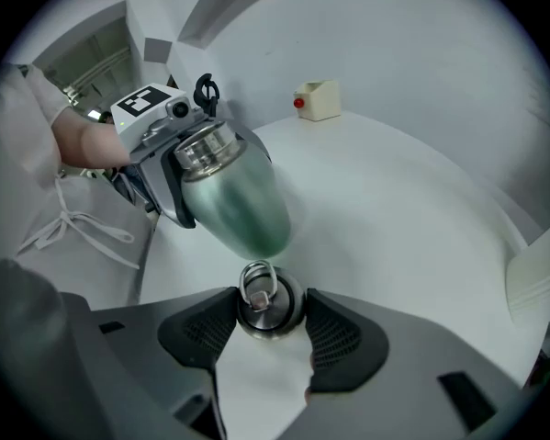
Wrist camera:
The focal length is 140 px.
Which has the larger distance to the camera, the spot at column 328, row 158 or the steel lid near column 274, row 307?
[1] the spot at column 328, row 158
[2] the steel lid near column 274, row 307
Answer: [1]
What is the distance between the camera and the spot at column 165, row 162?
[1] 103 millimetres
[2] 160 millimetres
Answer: [1]
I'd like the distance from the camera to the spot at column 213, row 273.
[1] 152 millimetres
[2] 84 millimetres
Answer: [1]
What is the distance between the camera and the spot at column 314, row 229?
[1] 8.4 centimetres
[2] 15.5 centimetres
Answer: [2]
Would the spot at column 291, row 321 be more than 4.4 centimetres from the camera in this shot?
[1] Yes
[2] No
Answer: [1]
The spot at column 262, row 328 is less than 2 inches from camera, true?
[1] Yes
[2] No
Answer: [2]
